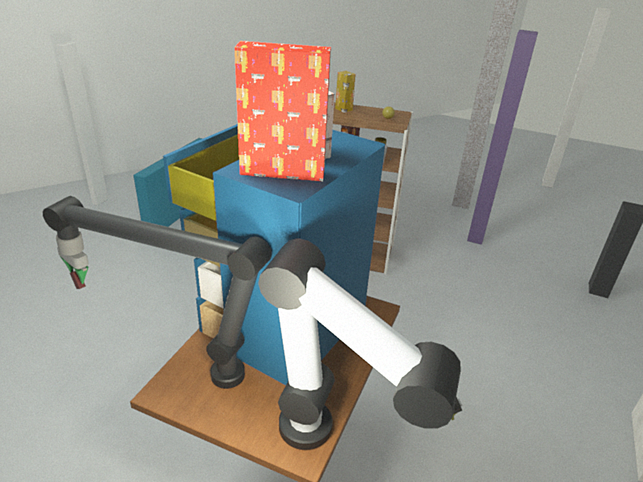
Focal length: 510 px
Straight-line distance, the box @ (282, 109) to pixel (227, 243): 0.34 m.
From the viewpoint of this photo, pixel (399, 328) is 2.76 m away.
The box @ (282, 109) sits 1.12 m from the camera.
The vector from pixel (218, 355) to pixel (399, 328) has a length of 1.56 m.
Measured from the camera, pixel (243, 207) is 1.22 m away.
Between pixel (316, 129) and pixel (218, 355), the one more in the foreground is pixel (316, 129).
